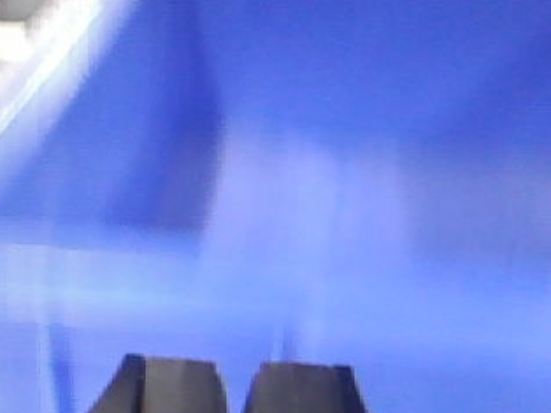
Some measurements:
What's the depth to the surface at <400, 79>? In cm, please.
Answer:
67.0
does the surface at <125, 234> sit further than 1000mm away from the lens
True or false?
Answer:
false
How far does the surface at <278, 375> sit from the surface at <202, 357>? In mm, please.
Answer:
144
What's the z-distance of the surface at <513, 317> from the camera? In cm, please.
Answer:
23.1
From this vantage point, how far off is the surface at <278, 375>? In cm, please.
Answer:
10.5
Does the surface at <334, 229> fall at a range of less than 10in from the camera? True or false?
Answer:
false
